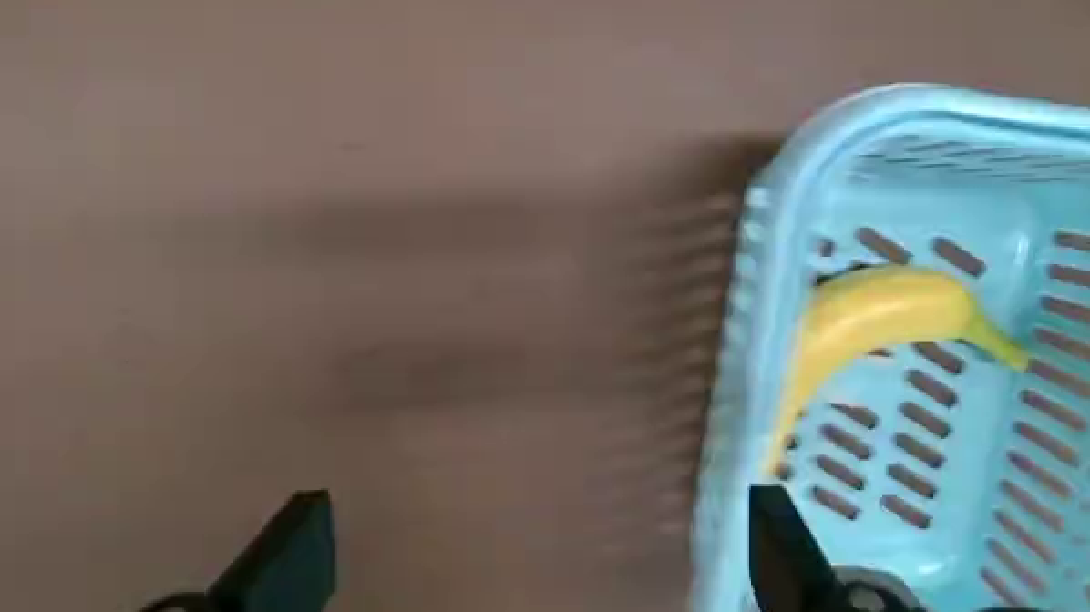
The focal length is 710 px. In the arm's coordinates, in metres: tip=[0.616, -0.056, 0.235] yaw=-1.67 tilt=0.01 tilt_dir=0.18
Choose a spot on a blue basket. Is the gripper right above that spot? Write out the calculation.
Blue basket: at (1010, 489)
Where the gripper would land: (572, 300)
Gap right in the picture: about 0.228 m
Gap up in the picture: about -0.099 m
Picture right, in the arm's axes = (cos(yaw), sin(yaw)) = (cos(-1.67), sin(-1.67)) = (-0.099, -0.995)
Picture up, in the arm's axes = (-sin(yaw), cos(yaw)) = (0.995, -0.099)
Move = gap right * picture right + gap up * picture up = 0.228 * (-0.099, -0.995) + (-0.099) * (0.995, -0.099) = (-0.121, -0.217) m
New position = tip + move = (0.616, -0.056) + (-0.121, -0.217) = (0.495, -0.273) m
Length of the move = sqrt((-0.121)^2 + (-0.217)^2) = 0.248 m
Lined up (within 0.02 m)? 0.248 >= 0.02, so no
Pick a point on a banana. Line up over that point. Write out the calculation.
Banana: at (877, 306)
Where the gripper would land: (572, 300)
Gap right in the picture: about 0.153 m
Gap up in the picture: about 0.000 m
Picture right, in the arm's axes = (cos(yaw), sin(yaw)) = (cos(-1.67), sin(-1.67)) = (-0.099, -0.995)
Picture up, in the arm's axes = (-sin(yaw), cos(yaw)) = (0.995, -0.099)
Move = gap right * picture right + gap up * picture up = 0.153 * (-0.099, -0.995) + 0.000 * (0.995, -0.099) = (-0.015, -0.152) m
New position = tip + move = (0.616, -0.056) + (-0.015, -0.152) = (0.601, -0.208) m
Length of the move = sqrt((-0.015)^2 + (-0.152)^2) = 0.153 m
Lined up to begin with (within 0.02 m)? 0.153 >= 0.02, so no
